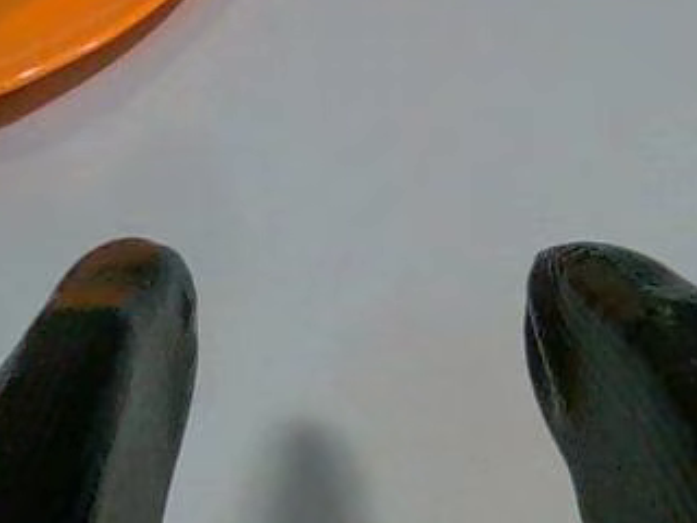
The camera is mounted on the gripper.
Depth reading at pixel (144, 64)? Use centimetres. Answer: 24.8 cm.
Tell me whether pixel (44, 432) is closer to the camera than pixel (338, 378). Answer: Yep.
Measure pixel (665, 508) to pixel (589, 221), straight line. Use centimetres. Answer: 11.6 cm.
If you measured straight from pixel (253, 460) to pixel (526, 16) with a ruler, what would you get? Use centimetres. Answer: 13.3 cm.
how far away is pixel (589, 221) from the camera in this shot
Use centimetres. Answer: 18.2 cm.
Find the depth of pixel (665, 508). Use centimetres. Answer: 7.3 cm.
